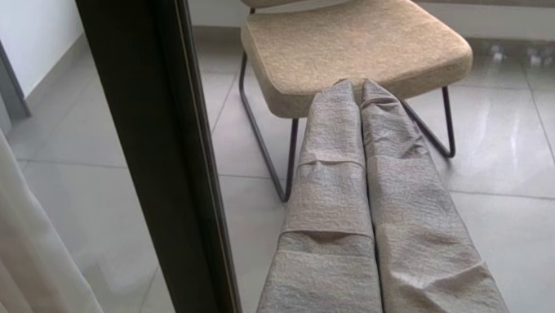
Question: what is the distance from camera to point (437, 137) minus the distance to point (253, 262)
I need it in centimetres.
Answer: That's about 26 cm.

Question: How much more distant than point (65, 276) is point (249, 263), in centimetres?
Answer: Roughly 84 cm.

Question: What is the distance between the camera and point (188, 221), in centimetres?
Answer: I'd estimate 72 cm.

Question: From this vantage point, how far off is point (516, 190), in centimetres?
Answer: Close to 152 cm.

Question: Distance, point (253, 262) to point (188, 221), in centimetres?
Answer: 74 cm

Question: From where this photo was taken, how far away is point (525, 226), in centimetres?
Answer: 143 cm or so.

